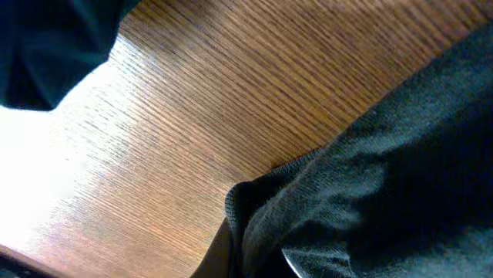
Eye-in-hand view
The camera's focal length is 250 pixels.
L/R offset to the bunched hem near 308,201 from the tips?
Something like 2.3 cm to the right.
